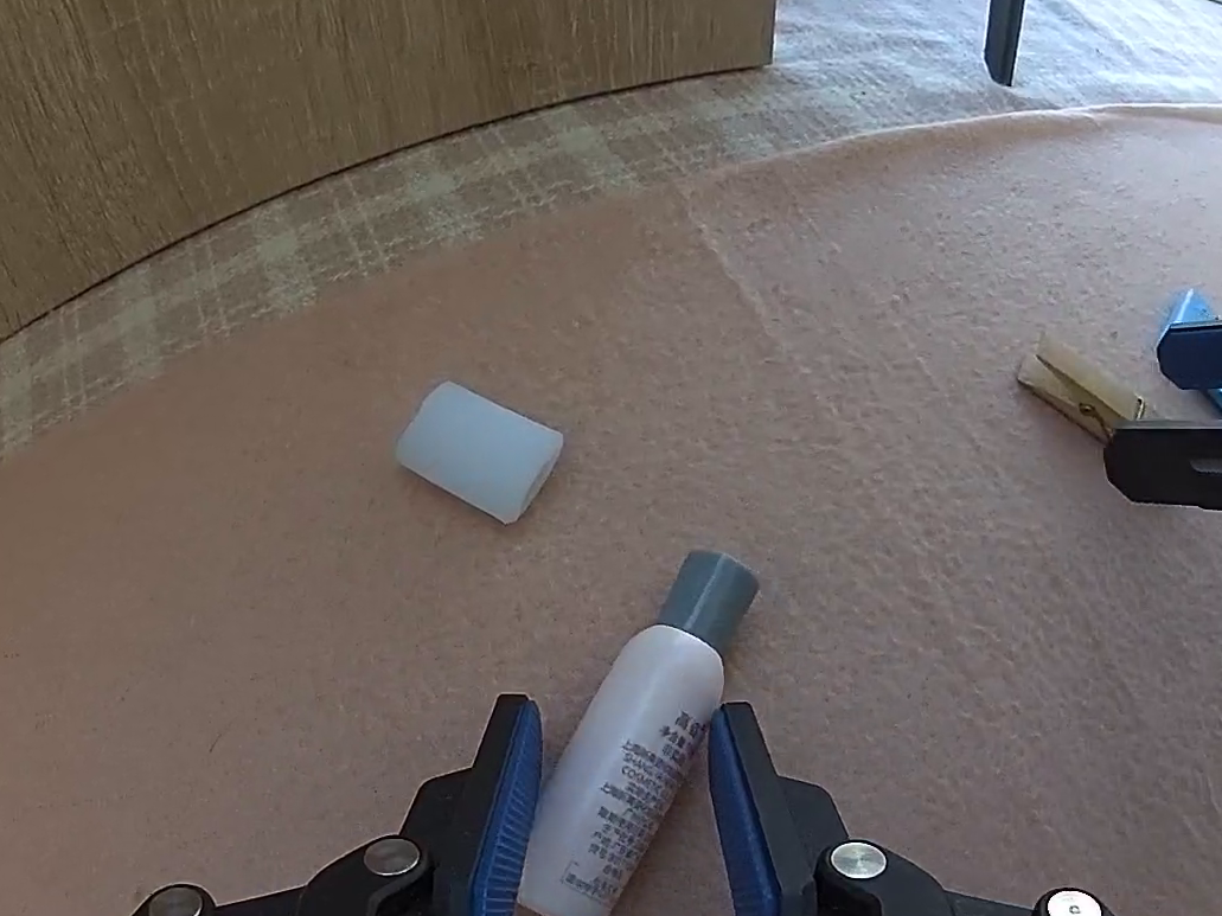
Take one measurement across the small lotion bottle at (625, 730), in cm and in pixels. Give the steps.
Real span: about 2.0 cm
Edges: (587, 709), (688, 766)
Apparent span = sqrt((688 - 587)^2 + (766 - 709)^2) = 116 px
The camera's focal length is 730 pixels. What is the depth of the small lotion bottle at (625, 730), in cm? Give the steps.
Depth = focal length * real span / apparent span = 730 * 2.0 / 116 = 12.6 cm
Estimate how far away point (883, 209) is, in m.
0.19
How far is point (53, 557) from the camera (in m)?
0.14
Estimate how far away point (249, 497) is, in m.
0.15
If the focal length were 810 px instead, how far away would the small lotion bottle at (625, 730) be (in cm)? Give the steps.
Depth = focal length * real span / apparent span = 810 * 2.0 / 116 = 14.0 cm
